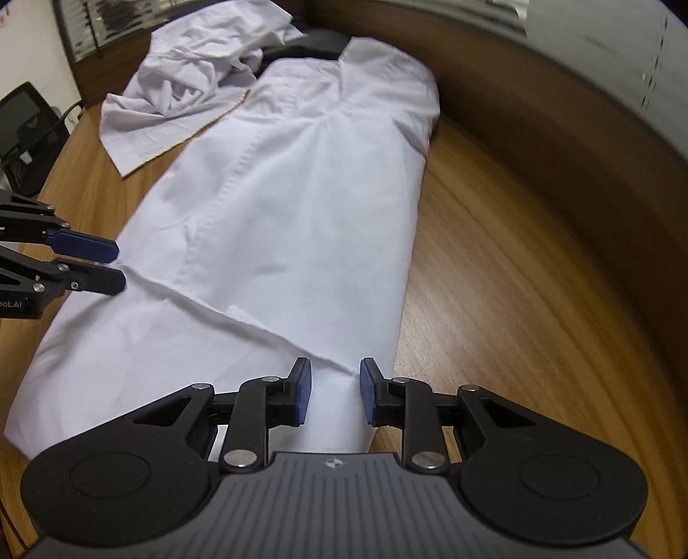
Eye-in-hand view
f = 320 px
Q: Depth-wise, point (x=90, y=242) or point (x=548, y=167): which comes first?
A: That would be point (x=90, y=242).
Q: Depth-wise, point (x=470, y=142) or point (x=353, y=217): which comes first?
A: That would be point (x=353, y=217).
Q: Depth-wise, point (x=259, y=291) or point (x=158, y=132): which comes first?
A: That would be point (x=259, y=291).
Q: camera to point (x=536, y=242) distance pls
(Unit: mm) Roughly is fine.
A: 229 mm, roughly.
